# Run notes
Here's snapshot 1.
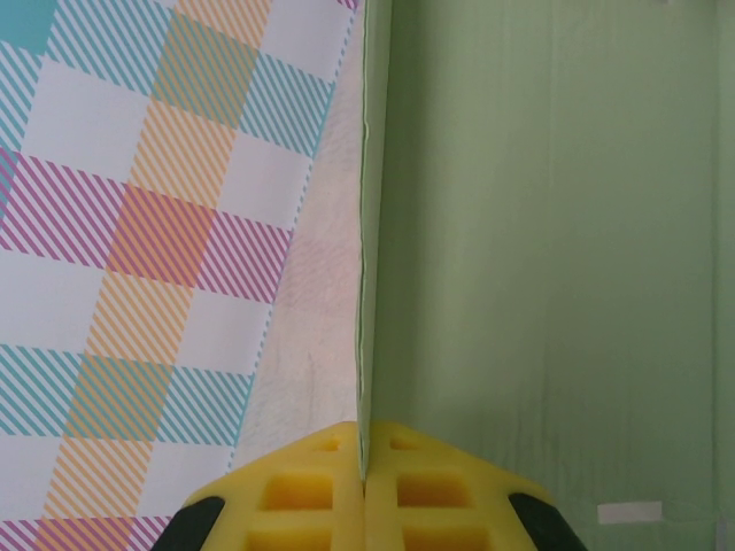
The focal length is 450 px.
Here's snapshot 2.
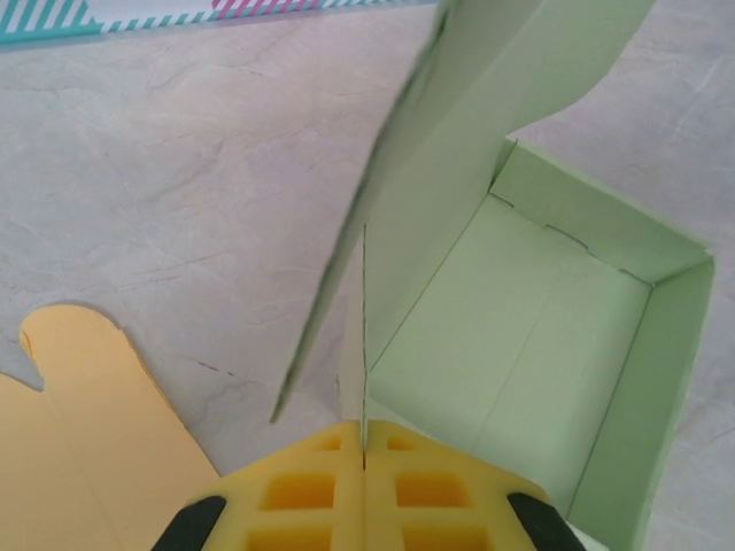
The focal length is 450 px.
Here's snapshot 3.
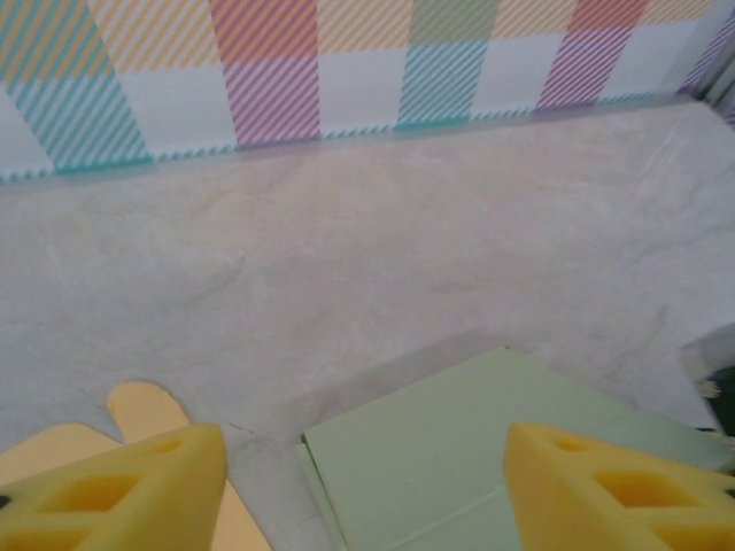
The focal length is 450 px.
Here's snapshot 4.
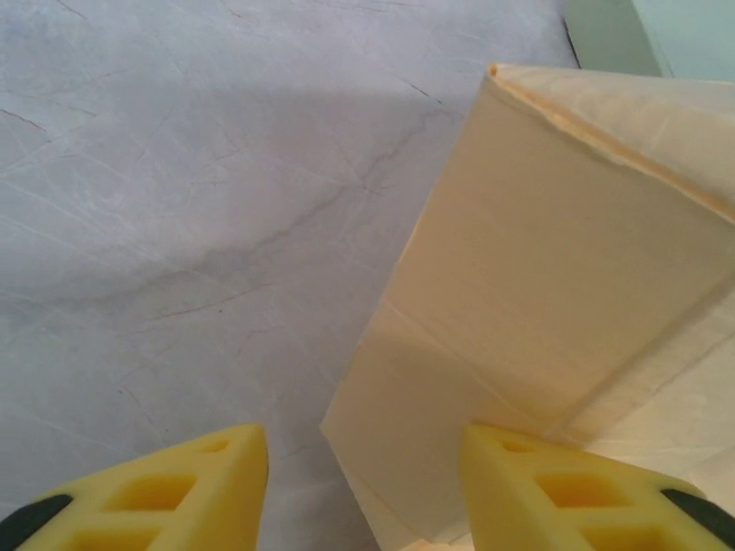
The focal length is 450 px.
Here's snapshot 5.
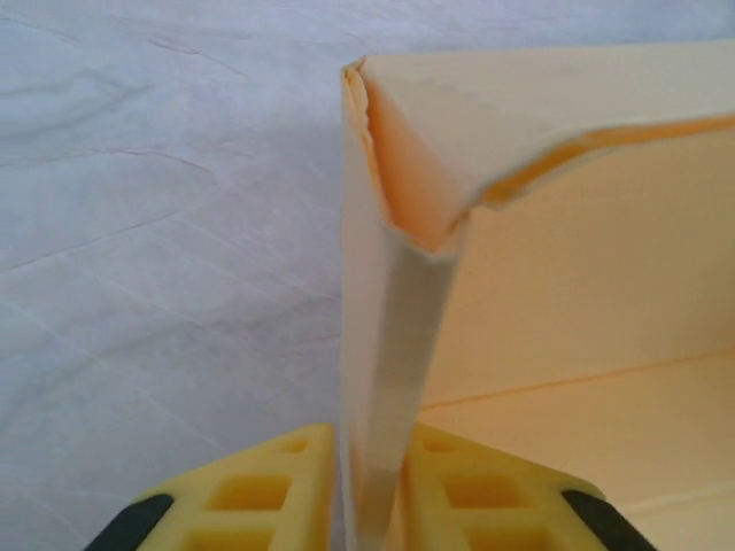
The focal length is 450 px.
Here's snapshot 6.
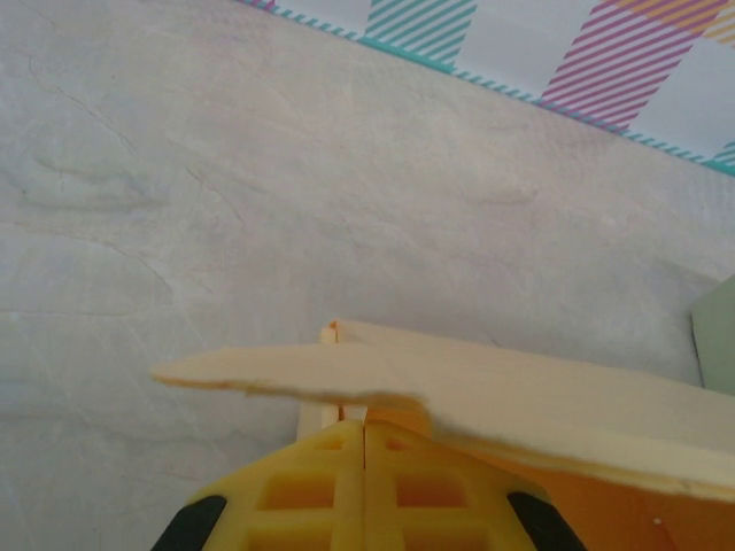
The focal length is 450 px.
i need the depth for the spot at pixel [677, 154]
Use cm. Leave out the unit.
43.0
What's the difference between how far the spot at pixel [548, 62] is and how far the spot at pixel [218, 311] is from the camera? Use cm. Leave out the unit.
18.9
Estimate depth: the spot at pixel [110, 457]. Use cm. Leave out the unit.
16.2
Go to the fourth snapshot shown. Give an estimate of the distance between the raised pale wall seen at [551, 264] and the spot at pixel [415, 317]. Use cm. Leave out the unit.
3.1
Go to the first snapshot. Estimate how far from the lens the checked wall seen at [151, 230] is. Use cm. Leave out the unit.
45.6
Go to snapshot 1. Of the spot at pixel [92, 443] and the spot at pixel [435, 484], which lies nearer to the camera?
spot at pixel [435, 484]
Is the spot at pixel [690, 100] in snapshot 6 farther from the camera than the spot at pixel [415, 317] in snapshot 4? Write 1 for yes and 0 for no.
1
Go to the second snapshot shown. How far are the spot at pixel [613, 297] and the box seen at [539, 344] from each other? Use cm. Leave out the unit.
5.2
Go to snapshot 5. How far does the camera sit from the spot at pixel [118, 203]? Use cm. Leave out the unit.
17.0
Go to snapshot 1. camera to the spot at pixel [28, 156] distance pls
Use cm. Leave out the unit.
40.2
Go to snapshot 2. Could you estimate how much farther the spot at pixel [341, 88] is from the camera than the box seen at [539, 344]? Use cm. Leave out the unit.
8.3
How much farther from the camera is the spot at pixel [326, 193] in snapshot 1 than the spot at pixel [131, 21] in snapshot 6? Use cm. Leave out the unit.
10.0
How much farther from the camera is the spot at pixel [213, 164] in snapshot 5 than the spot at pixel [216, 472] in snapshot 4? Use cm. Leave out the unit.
11.0
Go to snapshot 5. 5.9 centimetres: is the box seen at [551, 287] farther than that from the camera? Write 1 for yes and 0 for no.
1
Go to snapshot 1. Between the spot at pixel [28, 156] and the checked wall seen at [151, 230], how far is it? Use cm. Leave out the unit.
11.9
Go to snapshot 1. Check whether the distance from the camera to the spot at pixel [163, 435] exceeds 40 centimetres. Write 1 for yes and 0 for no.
1
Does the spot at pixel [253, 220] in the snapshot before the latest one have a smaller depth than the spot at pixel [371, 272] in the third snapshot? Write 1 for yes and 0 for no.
1
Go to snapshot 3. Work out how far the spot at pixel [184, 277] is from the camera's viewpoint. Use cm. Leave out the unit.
36.0
